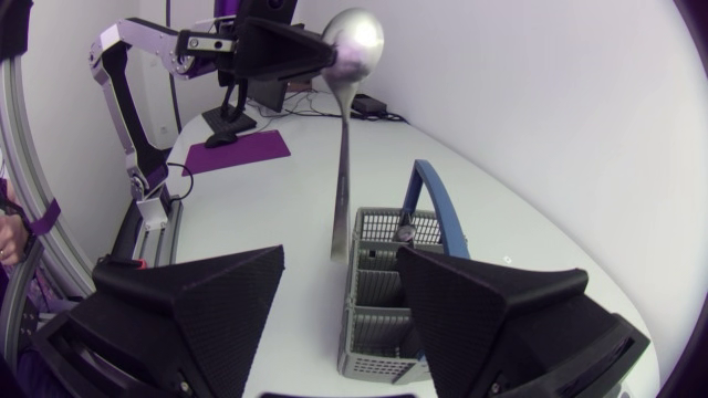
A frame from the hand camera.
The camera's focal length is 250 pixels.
Checking: how far is the basket located at (381, 331) from my camera right now in centimeters? Use a full sentence.
Answer:
The estimated depth of the basket located at (381, 331) from the camera is 25.6 cm.
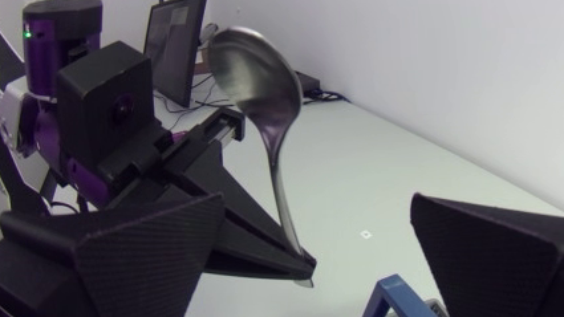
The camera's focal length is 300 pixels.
Checking: how far is the spot at (101, 218) from my camera right now in centimeters? Use a full sentence.
Answer:
The estimated depth of the spot at (101, 218) from the camera is 5.9 cm.
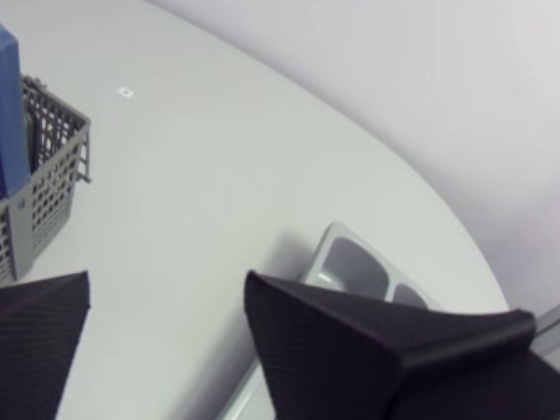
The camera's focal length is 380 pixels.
Checking: how far is the spot at (183, 164) from my camera right now in centimeters? Use a full sentence.
Answer:
The estimated depth of the spot at (183, 164) from the camera is 40.4 cm.
